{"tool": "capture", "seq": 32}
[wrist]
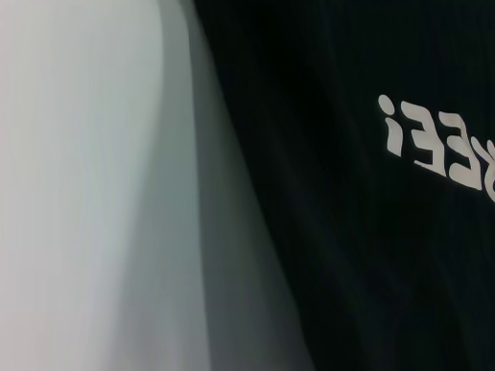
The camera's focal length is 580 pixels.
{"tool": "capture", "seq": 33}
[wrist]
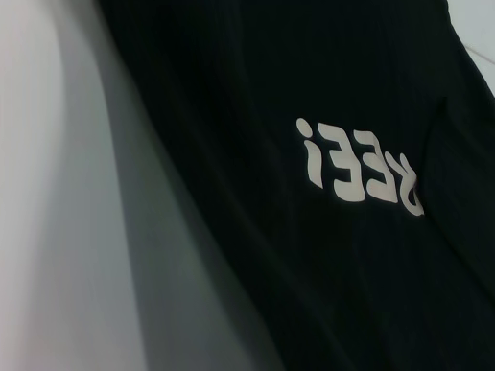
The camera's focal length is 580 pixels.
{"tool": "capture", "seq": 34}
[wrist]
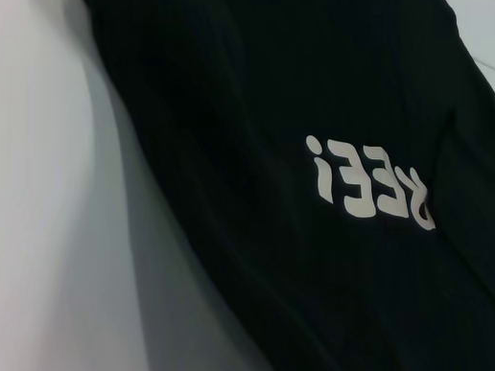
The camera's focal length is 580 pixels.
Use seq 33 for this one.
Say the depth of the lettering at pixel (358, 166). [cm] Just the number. 38.5
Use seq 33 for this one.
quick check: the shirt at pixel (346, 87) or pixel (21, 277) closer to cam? pixel (21, 277)
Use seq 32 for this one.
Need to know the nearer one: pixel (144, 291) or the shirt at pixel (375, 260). pixel (144, 291)
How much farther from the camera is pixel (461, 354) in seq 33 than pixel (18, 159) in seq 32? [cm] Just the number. 19.0
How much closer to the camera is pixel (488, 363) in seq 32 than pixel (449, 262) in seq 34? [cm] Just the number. 9.7
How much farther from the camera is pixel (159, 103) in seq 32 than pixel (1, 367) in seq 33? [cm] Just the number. 5.7
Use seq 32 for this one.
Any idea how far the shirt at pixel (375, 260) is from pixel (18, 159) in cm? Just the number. 16.9
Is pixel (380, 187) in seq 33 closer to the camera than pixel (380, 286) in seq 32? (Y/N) N
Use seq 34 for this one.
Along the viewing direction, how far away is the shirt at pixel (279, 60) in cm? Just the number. 37.4
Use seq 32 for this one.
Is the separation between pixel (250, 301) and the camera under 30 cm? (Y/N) Y
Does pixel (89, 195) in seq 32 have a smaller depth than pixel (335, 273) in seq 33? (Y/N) Y
